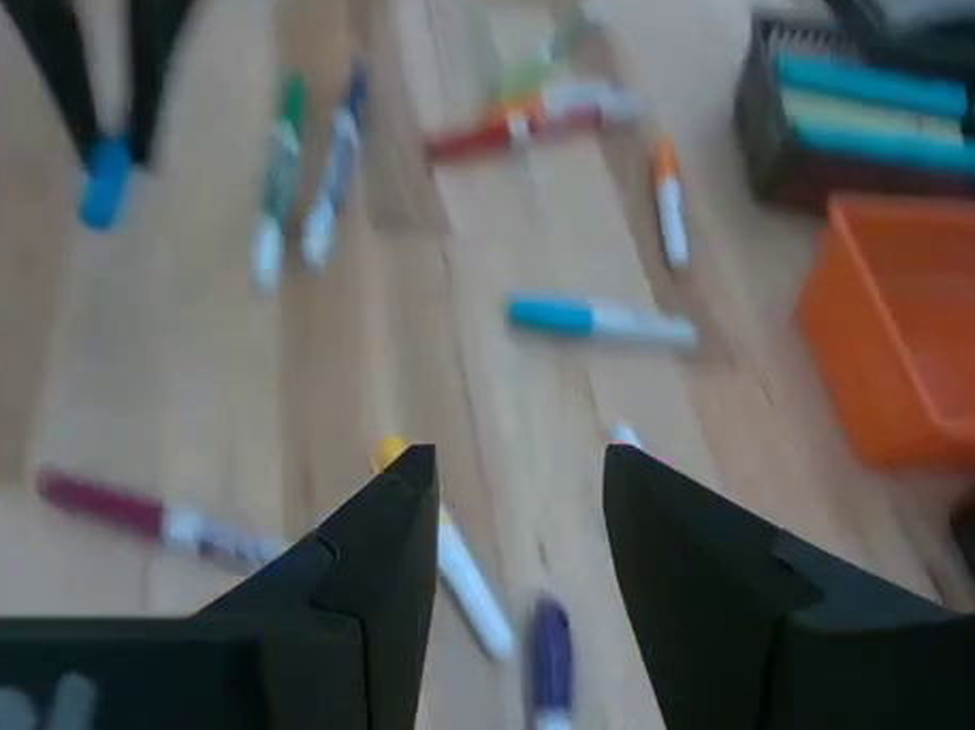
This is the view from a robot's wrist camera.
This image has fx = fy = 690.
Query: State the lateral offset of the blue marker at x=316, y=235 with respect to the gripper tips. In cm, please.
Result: Maybe 7.3 cm left.
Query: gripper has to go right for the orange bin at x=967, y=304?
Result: yes
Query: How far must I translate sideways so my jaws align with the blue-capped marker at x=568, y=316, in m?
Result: 0.039 m right, approximately.
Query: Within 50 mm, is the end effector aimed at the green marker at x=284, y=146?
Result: no
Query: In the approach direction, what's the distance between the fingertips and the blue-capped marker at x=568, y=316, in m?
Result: Looks like 0.193 m.
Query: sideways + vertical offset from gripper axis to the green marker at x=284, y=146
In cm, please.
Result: Move 9.3 cm left and 3.0 cm up.
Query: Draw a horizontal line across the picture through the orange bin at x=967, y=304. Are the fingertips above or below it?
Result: In the picture, the fingertips are below the orange bin at x=967, y=304.
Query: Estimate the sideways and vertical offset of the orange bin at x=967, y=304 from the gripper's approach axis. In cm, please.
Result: The gripper should go 25.7 cm right and 4.8 cm down.
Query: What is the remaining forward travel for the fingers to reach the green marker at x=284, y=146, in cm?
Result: 25.0 cm or so.
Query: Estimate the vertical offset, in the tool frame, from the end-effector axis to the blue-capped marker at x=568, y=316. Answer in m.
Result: You'd move 0.038 m down.
